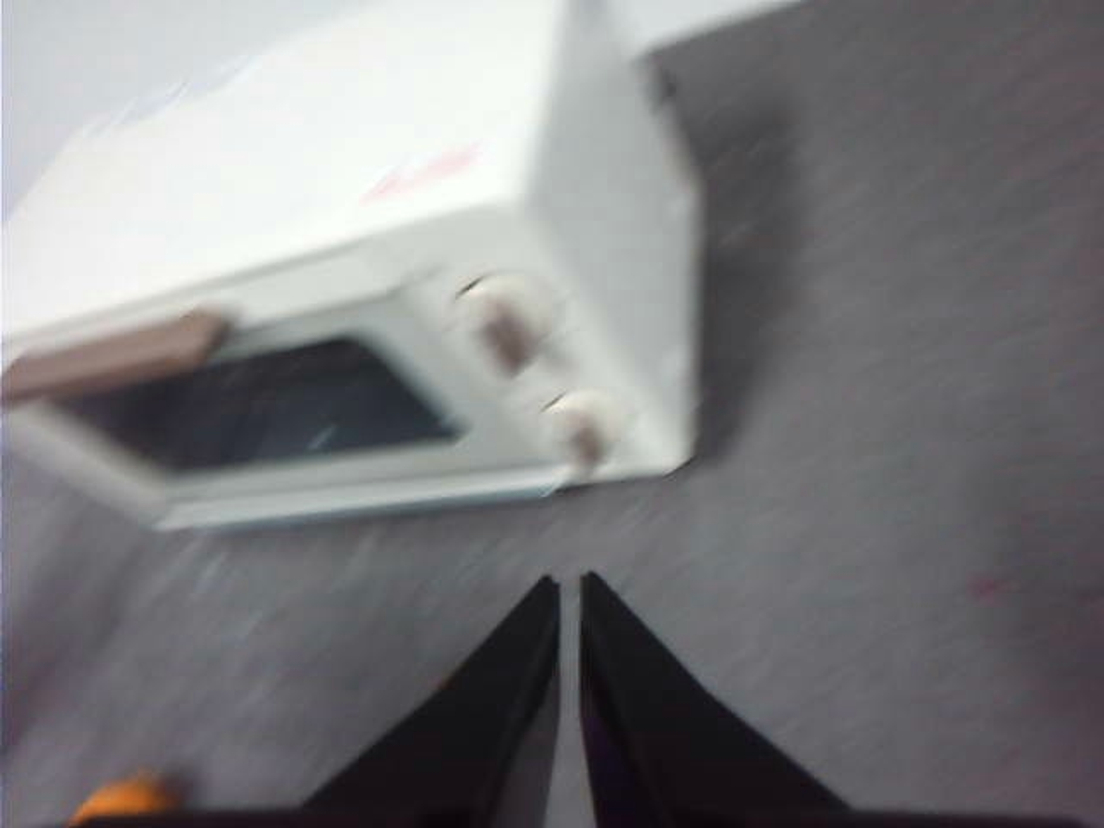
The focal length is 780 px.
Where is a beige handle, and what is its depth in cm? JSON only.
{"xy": [166, 349], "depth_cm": 30.6}
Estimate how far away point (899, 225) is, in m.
0.437
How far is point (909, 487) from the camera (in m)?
0.349
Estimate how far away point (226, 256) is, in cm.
30.3
